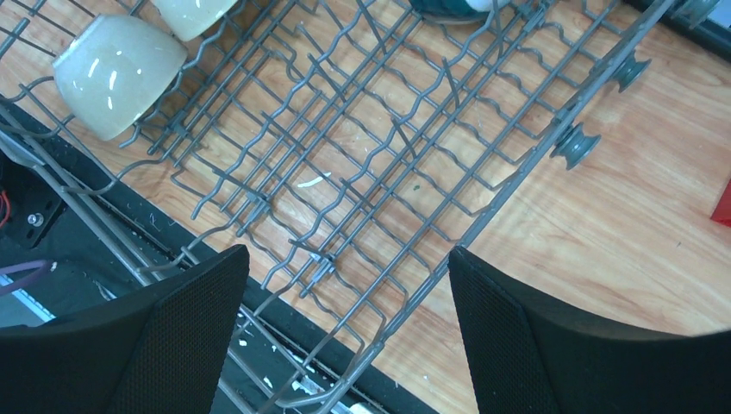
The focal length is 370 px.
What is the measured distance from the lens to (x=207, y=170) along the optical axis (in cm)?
37.1

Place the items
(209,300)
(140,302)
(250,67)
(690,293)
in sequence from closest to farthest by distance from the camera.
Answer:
(140,302), (209,300), (690,293), (250,67)

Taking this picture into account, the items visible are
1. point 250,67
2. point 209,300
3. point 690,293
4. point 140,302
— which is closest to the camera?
point 140,302

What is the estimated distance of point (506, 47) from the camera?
1.106ft

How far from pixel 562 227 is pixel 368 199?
0.555 feet

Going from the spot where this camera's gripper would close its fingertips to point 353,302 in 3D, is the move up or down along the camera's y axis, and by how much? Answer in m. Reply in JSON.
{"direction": "down", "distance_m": 0.068}

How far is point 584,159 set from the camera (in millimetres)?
318

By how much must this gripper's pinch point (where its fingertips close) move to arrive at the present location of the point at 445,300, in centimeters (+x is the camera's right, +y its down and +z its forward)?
(7.8, 6.4, 17.5)

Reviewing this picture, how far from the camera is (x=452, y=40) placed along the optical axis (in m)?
0.342

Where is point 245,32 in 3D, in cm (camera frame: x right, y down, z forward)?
(-11.9, -17.6, 37.6)

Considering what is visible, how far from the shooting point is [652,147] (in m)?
0.311

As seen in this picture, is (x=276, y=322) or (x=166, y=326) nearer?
(x=166, y=326)

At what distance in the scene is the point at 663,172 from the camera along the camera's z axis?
0.308m

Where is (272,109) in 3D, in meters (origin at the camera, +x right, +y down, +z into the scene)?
(-0.088, -0.095, 0.367)

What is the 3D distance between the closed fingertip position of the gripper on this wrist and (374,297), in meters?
0.196

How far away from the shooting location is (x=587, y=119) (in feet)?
1.052

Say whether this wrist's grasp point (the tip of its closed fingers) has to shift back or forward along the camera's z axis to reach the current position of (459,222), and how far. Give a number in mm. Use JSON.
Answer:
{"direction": "forward", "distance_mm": 179}

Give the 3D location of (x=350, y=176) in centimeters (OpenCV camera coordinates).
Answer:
(-1.1, -2.7, 34.7)

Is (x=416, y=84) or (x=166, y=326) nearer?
(x=166, y=326)

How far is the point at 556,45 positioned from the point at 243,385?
422 mm

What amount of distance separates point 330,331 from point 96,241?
0.264 meters

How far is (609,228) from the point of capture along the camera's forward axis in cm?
31.0

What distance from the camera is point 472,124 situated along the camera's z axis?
1.098ft

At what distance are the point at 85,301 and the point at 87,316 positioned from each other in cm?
37.6

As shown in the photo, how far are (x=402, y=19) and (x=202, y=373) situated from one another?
1.125 ft

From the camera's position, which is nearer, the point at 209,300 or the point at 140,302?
the point at 140,302

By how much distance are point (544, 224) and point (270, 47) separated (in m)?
0.311
